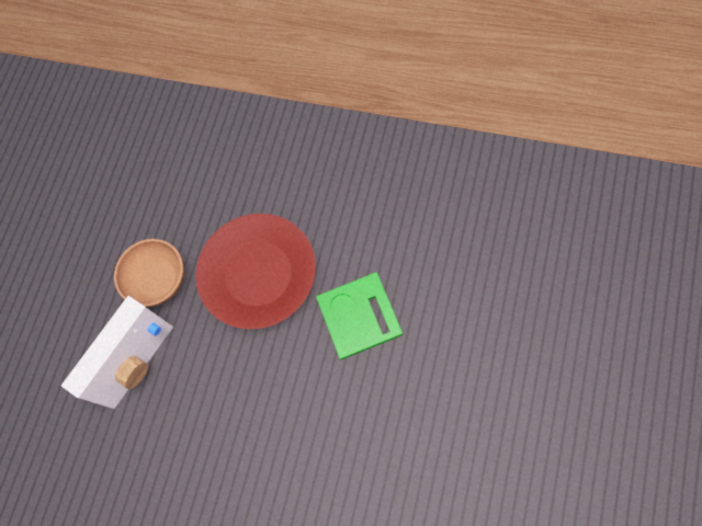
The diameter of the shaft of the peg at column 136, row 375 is 1.3 inches.
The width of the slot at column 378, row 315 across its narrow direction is 0.4 inches.
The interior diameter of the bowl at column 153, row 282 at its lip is 3.0 inches.
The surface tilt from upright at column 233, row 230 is 63 degrees.
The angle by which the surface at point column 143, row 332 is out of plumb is 1 degree.
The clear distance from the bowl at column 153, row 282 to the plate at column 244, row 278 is 0.5 inches.
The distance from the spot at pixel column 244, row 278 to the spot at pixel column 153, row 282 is 4.4 inches.
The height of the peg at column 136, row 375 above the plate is 0.6 inches.
